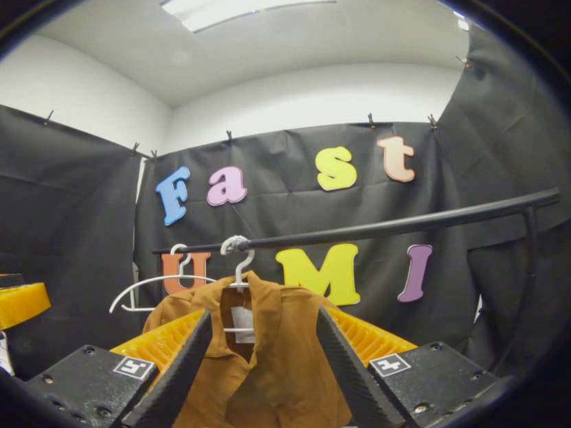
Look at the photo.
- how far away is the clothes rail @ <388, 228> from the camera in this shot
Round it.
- 0.21 m
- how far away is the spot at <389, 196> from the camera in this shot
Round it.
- 0.95 m
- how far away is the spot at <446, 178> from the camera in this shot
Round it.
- 0.96 m
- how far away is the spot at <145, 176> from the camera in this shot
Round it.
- 1.13 m
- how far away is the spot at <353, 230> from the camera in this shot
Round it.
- 0.23 m
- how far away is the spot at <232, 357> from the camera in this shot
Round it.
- 0.26 m
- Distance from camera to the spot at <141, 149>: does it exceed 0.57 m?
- Yes
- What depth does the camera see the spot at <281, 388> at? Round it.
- 0.26 m
